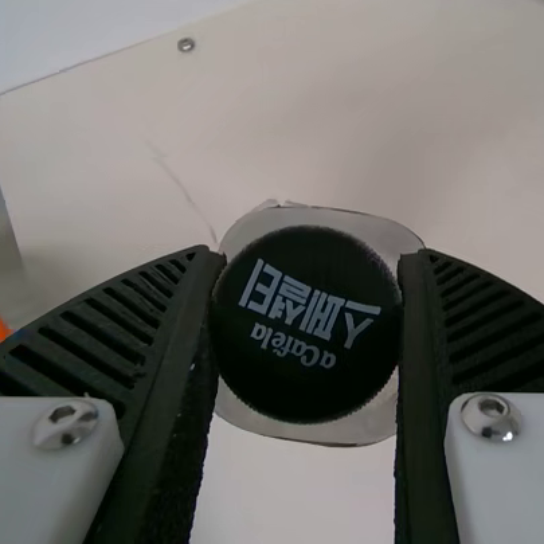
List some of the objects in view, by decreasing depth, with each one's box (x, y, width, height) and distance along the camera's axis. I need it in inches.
silver metal object: [461, 394, 62, 49]; 2.7 in
silver metal object: [32, 400, 67, 50]; 2.6 in

